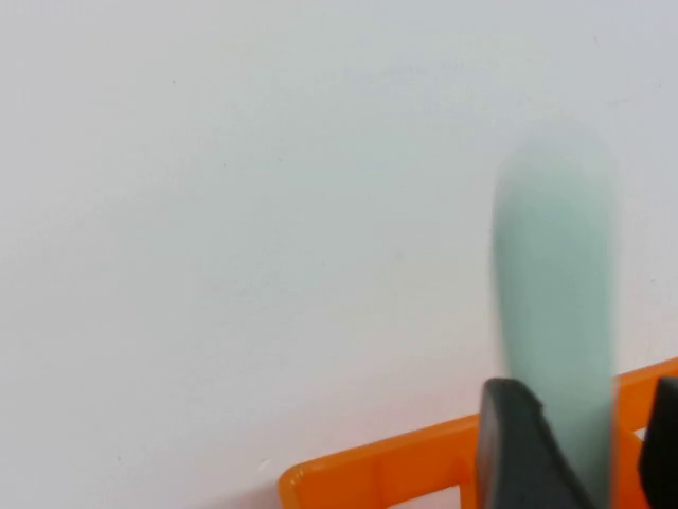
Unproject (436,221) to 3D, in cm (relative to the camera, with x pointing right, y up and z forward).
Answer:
(4.2, 2.0, 26.4)

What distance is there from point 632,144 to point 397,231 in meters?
0.115

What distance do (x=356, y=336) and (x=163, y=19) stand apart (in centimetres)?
13.9

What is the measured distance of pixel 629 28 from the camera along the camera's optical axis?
0.270 m

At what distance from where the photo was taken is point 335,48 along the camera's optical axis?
231 millimetres

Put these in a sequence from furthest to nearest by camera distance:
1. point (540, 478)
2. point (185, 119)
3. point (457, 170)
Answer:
point (457, 170) > point (185, 119) > point (540, 478)

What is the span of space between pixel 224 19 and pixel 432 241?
0.382 ft

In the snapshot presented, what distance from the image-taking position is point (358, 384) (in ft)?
0.894

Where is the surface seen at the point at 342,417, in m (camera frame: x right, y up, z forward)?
(0.003, -0.063, 0.275)

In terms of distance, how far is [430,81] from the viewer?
0.248 metres

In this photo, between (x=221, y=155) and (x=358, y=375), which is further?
(x=358, y=375)

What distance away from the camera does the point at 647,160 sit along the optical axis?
28.9cm

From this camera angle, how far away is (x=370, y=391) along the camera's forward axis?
0.903 feet

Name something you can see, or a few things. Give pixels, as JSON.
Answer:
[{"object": "spoon", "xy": [556, 308]}]

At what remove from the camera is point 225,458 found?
26.4 centimetres

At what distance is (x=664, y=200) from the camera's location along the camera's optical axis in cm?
29.8

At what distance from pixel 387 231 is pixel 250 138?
66mm

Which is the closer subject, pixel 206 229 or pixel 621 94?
pixel 206 229
